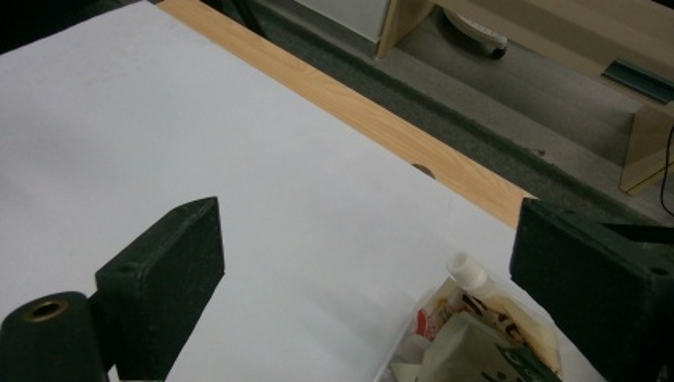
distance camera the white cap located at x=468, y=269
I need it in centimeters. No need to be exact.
Approx. 21 cm

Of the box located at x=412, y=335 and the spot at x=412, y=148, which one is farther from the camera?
The spot at x=412, y=148

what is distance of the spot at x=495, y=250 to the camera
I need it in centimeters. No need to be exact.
Approx. 41 cm

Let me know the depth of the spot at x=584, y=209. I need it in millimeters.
Approx. 1299 mm

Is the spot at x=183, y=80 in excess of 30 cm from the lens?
Yes

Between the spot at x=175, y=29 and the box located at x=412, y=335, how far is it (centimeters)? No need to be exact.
Approx. 56 cm

